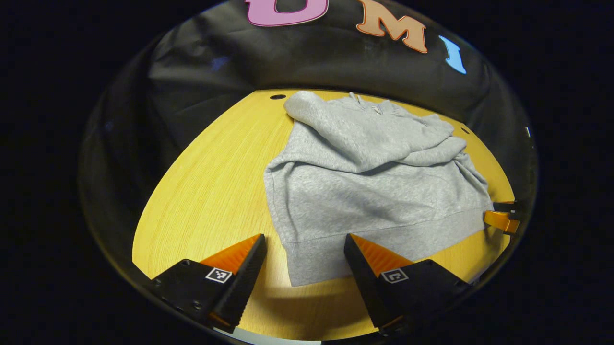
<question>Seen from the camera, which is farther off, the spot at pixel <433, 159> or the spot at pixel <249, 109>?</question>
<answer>The spot at pixel <249, 109> lies farther out.</answer>
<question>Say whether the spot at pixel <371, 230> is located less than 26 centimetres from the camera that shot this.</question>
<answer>yep</answer>
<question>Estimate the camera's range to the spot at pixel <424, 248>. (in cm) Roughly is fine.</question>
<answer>Estimated at 11 centimetres.</answer>
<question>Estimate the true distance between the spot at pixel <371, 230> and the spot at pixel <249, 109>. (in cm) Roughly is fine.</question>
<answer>Approximately 42 centimetres.</answer>
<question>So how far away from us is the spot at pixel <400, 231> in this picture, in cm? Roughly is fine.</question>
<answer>Looks like 13 centimetres.</answer>
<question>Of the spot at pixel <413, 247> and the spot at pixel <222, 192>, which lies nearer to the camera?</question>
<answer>That's the spot at pixel <413, 247>.</answer>
